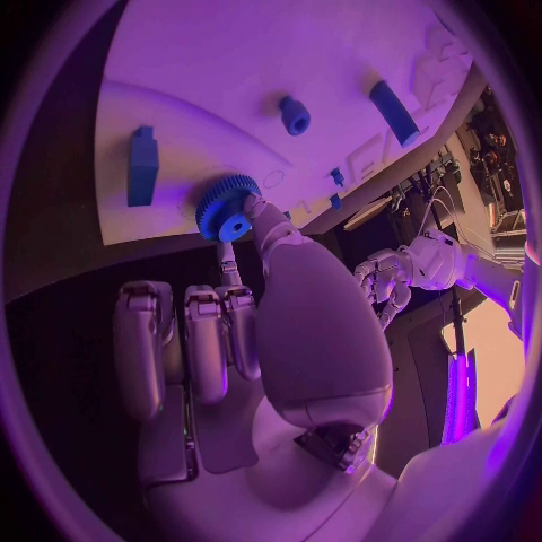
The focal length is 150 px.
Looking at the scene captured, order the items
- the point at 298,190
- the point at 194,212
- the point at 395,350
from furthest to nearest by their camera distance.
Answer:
the point at 395,350 > the point at 298,190 > the point at 194,212

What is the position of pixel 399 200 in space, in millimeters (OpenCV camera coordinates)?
(1184, -505, 1002)

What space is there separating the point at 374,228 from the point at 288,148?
2646 millimetres

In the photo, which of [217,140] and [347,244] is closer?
[217,140]

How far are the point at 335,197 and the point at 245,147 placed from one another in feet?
0.808

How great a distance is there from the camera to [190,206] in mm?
121

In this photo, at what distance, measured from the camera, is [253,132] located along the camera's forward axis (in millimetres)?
86

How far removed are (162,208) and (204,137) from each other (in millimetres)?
61

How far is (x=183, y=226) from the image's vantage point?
13.9 cm

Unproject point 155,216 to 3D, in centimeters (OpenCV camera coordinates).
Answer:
(-9.3, -3.7, 10.5)

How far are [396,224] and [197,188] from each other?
2643mm

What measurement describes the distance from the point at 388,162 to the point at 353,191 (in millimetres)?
113

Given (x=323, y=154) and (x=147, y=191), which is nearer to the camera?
(x=147, y=191)

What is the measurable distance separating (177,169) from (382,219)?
2721 mm

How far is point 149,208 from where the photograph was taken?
0.309ft

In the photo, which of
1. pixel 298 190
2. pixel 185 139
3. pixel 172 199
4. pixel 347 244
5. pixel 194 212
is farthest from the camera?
pixel 347 244

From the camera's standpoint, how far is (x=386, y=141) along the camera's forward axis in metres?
0.144

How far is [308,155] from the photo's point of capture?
0.134m

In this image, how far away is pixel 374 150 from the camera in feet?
0.502

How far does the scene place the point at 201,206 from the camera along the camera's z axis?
0.115 m

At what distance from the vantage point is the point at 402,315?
2077 millimetres

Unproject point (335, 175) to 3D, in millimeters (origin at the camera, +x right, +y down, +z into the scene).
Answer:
(96, -106, 184)

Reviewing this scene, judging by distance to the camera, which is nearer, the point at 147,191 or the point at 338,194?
the point at 147,191
